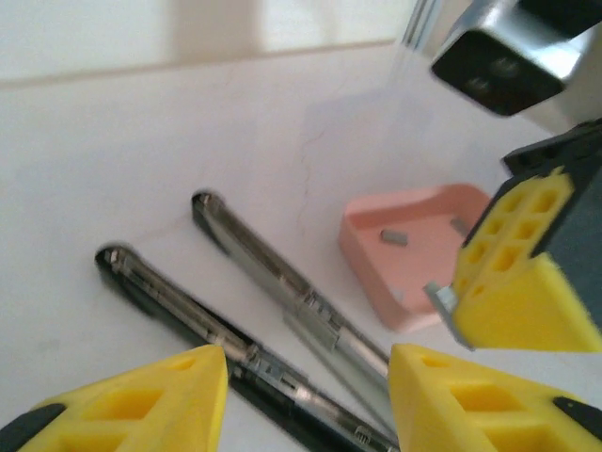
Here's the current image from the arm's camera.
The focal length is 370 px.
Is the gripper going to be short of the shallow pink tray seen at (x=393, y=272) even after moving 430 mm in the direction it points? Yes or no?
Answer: No
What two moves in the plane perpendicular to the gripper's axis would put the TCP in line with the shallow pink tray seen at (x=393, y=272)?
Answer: 85 mm to the right / 123 mm down
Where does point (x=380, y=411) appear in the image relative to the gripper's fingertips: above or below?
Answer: Below
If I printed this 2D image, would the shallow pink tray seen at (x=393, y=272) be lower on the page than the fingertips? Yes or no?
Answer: No
